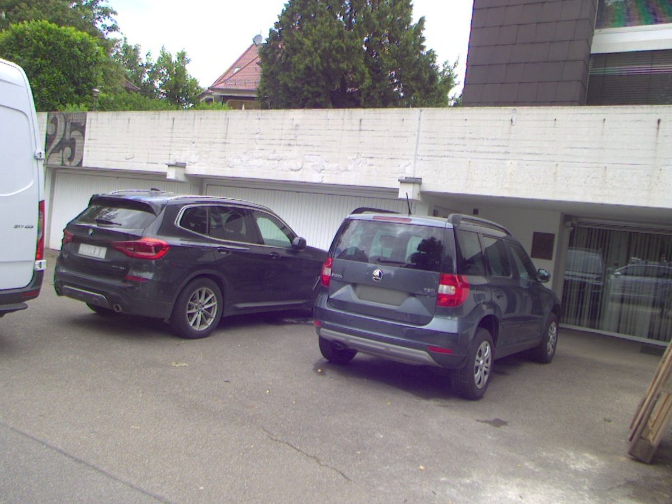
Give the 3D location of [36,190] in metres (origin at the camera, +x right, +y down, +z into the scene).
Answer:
(-2.86, -0.57, 5.39)

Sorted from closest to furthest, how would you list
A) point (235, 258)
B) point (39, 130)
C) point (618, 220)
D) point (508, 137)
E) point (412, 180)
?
point (39, 130), point (235, 258), point (508, 137), point (412, 180), point (618, 220)

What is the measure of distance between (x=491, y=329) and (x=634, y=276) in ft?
20.1

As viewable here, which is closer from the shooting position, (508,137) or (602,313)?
(508,137)

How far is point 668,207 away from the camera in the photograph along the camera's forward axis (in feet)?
24.8

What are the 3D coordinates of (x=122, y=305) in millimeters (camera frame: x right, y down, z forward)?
(-2280, 552, 6040)

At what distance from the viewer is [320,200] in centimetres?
1101

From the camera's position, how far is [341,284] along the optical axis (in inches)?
223

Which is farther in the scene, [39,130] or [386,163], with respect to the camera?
[386,163]

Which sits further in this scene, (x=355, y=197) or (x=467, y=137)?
(x=355, y=197)

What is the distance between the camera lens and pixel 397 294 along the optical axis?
17.1 ft

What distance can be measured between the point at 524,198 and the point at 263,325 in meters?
4.25

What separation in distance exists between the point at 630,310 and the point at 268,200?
7.15m

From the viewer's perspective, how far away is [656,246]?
33.2 ft

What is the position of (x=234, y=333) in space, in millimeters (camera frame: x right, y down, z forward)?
(-1301, 1013, 7288)

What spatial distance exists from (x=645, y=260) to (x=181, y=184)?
959cm

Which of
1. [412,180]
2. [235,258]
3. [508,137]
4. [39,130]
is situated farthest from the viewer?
[412,180]

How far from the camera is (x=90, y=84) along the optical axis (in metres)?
15.6

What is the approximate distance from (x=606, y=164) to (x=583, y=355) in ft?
8.70

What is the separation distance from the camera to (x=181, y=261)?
6351 millimetres

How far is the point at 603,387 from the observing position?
6.43 m

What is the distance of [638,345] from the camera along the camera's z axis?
9.76 meters

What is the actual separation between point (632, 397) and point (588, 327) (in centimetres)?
497
